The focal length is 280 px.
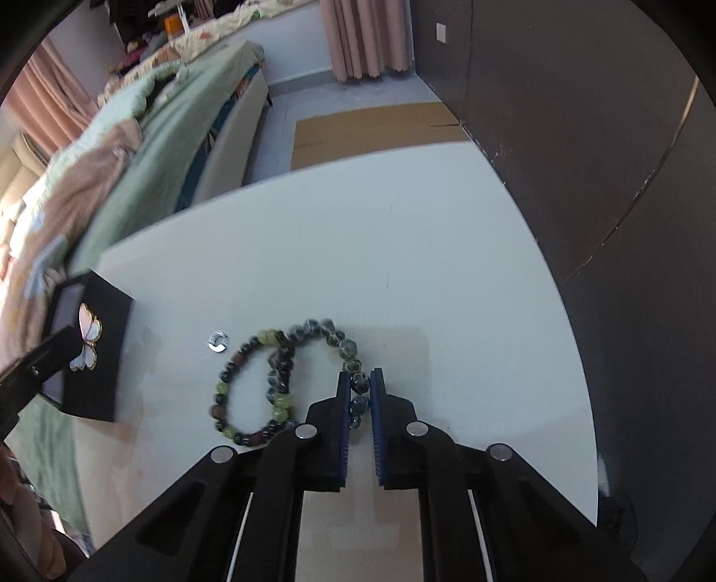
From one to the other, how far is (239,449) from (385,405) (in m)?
0.102

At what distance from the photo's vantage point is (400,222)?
0.578 feet

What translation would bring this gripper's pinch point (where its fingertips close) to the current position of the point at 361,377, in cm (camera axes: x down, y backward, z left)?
(-0.2, -0.3, -0.1)

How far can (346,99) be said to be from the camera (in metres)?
1.088

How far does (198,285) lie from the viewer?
0.184 m

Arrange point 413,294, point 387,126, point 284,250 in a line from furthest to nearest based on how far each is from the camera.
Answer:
1. point 387,126
2. point 284,250
3. point 413,294

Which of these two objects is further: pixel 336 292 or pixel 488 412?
pixel 336 292

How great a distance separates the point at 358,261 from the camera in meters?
0.170

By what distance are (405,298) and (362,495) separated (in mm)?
111

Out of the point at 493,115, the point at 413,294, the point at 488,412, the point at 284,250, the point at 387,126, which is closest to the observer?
the point at 488,412

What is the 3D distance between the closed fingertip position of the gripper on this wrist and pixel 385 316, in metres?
0.042

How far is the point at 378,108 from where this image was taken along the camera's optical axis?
100.4 cm

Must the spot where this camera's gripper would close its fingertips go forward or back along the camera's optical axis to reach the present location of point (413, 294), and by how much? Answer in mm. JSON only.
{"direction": "forward", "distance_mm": 26}

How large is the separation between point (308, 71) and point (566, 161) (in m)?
1.454

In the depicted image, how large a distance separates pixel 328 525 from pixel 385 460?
0.088m

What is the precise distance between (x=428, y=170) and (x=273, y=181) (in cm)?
13.1

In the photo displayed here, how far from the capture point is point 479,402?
126mm

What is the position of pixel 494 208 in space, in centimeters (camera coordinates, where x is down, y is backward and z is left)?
(-6.9, -16.8, -9.6)

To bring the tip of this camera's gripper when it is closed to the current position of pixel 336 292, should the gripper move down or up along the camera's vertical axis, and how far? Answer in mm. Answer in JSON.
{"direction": "up", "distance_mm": 45}

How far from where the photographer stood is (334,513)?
0.378 ft

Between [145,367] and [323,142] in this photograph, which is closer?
[145,367]

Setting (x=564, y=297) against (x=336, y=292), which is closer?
(x=336, y=292)

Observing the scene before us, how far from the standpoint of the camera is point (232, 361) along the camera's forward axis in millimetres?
155

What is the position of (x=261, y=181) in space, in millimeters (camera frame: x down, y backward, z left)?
(-462, -897, 354)

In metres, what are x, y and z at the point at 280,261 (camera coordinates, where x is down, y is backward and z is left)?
(-0.031, -0.180, 0.052)

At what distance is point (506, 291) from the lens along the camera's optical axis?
0.146 meters

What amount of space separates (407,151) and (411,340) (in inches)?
6.37
